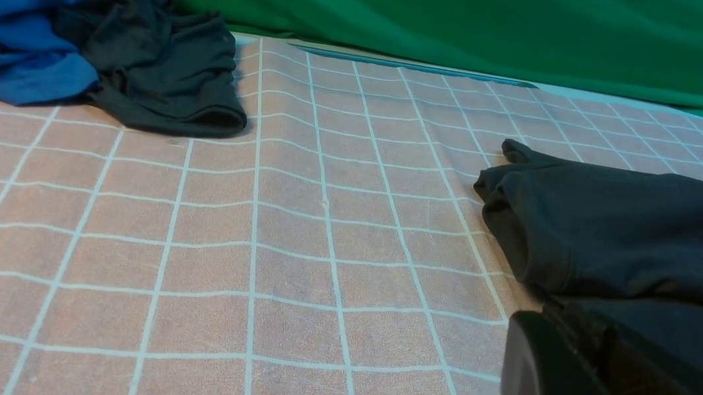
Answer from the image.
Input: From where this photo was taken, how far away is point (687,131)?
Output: Its depth is about 25.2 inches.
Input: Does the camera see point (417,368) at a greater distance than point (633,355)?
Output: yes
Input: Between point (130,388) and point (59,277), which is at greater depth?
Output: Point (59,277) is further away.
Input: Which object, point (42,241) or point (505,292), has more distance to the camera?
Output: Point (505,292), by depth.
